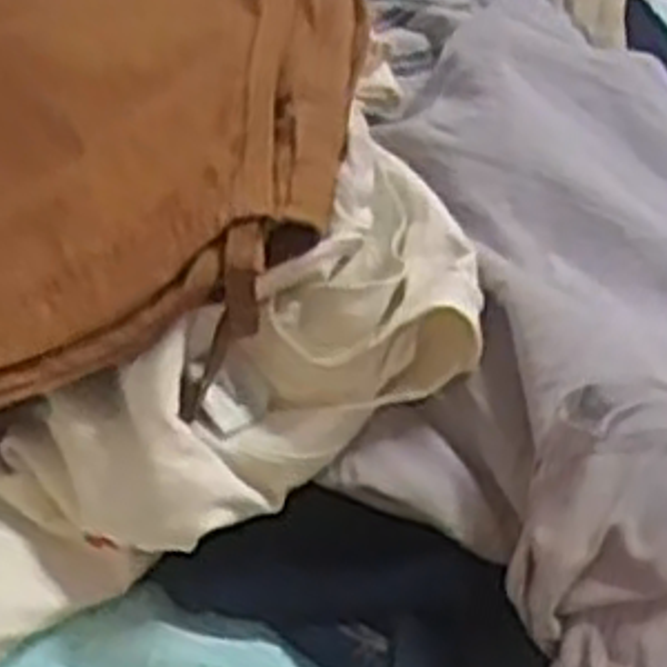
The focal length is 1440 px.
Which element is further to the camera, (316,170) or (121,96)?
(121,96)

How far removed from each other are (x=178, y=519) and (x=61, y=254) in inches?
5.62

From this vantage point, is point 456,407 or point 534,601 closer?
point 534,601

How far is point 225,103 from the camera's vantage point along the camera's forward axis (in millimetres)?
700

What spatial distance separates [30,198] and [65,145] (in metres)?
0.060

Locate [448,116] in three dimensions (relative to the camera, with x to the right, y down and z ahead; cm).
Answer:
(6.0, -11.3, 75.8)

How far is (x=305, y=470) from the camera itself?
628 millimetres

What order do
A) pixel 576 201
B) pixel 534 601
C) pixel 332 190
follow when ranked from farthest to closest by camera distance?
pixel 576 201, pixel 332 190, pixel 534 601

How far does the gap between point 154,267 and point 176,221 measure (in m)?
0.023

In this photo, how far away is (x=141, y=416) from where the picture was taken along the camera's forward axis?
0.603 meters

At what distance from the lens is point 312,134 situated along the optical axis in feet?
2.158

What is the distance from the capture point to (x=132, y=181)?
0.665 m

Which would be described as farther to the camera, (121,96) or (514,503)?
(121,96)

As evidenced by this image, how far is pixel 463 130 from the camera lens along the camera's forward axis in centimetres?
74.6

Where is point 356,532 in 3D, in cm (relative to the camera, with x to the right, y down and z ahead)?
(1.0, 8.9, 63.8)

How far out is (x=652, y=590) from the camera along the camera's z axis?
1.899 ft

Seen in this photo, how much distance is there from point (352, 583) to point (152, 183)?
0.200 m

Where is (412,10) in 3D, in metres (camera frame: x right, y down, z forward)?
(0.048, -0.195, 0.879)

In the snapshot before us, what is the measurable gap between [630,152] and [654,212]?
0.143 feet

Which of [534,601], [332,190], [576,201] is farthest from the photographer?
[576,201]

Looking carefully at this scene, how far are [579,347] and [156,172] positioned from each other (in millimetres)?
206

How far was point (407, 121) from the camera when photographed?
77.6 cm

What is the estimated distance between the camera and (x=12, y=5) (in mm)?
843
